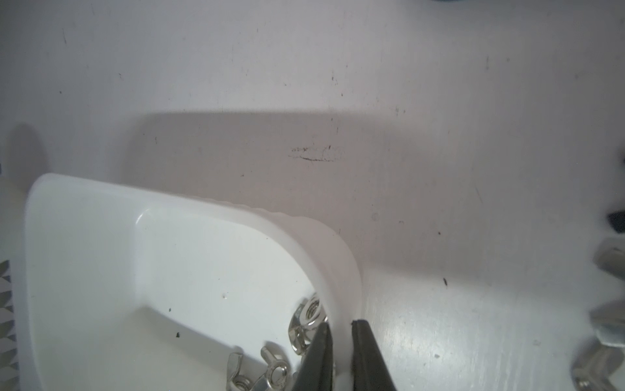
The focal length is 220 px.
Query: distance camera the spot at (312,38)
I need it in inches.
Result: 5.3 in
Query: What's the distance to the nuts at (270,368) from the camera position (inches)?
Result: 6.2 in
Query: What distance separates the spot at (389,197) from the camera (inches)?
Result: 4.8 in
Query: Let me know whether the spot at (392,78) is farther from the camera than 8.3 in. Reply YES or NO.
Result: NO
Query: Is the spot at (212,365) located more distant from the camera compared to the spot at (465,202)? Reply YES or NO.
Result: YES
Query: What's the range from the camera to the spot at (291,310) (inches)?
Result: 5.9 in
